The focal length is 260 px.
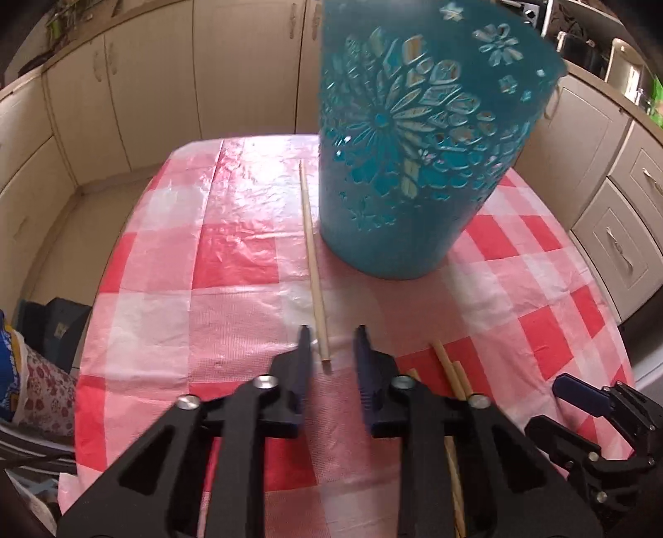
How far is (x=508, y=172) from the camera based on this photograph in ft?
0.996

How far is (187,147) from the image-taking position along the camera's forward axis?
9.32 inches

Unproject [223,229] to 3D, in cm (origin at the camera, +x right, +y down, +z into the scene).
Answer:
(-7.5, -2.8, 16.9)

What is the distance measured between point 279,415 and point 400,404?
3.8cm

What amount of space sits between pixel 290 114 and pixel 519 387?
3.238 ft

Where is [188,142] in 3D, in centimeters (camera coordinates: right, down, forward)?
(-55.7, -49.8, 80.5)

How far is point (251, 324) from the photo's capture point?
13.1 centimetres

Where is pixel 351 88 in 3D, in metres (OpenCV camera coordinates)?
(0.008, -0.071, 0.082)

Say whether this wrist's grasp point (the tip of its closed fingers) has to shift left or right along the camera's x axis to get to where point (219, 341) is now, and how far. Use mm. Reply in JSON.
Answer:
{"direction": "left", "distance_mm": 57}

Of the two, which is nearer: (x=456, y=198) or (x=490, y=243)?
(x=456, y=198)

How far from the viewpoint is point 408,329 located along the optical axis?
14.1 cm

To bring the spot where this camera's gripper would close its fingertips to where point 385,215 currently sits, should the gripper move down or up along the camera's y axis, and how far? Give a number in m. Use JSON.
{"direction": "up", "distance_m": 0.061}

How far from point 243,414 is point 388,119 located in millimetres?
110

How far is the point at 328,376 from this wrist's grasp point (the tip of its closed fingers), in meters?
0.022

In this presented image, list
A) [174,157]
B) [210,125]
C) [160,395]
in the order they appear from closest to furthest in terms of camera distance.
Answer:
[160,395], [174,157], [210,125]

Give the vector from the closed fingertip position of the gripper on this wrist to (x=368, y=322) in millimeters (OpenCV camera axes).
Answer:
(22, -5, 11)

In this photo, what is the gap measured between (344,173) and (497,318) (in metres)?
0.143

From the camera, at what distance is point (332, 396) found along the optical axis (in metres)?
0.113

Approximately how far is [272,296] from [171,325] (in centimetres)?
6.2

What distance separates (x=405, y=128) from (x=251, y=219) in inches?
5.14

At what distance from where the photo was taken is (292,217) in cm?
18.5

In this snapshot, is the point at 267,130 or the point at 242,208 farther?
the point at 267,130

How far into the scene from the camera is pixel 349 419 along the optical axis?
0.351 feet

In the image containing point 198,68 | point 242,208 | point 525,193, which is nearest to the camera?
point 242,208

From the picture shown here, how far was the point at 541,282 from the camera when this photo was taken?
7.01 inches

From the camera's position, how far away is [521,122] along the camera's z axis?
2.67 inches

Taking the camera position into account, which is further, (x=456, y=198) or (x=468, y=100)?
(x=456, y=198)
